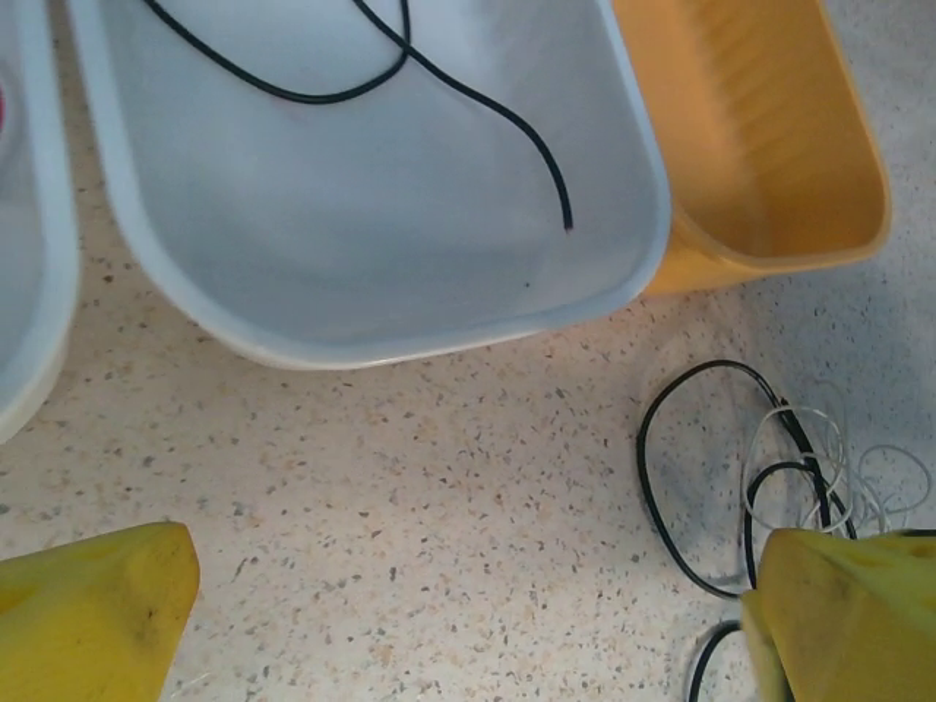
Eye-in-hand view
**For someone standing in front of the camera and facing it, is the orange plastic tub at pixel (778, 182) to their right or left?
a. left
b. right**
a.

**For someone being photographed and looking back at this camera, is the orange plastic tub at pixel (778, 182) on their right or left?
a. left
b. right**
a.

